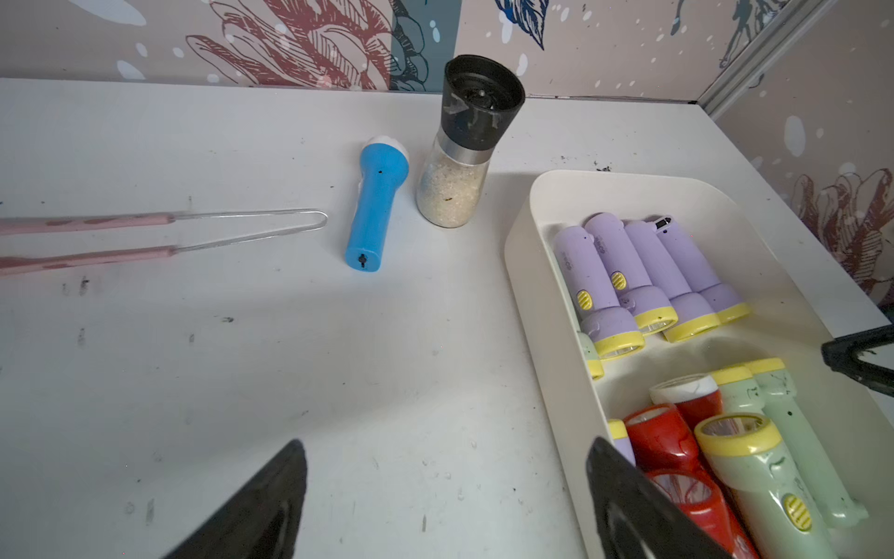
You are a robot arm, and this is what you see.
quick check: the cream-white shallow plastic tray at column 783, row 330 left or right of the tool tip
right
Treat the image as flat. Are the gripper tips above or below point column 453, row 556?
above
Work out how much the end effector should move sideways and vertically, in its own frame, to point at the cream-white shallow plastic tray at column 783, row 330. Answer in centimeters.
31.3 cm to the right; 8.7 cm down
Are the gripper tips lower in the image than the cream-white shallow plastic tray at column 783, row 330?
yes
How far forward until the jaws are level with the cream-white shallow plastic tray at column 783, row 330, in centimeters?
roughly 17.2 cm
